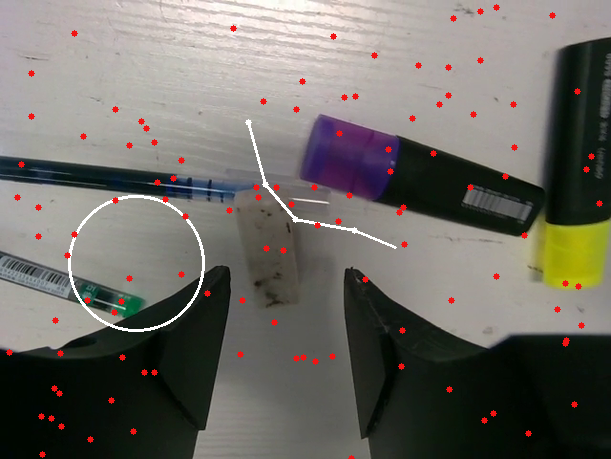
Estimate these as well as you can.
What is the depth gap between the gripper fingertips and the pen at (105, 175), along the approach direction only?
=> 0.03 m
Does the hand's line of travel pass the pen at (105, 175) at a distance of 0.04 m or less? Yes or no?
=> no
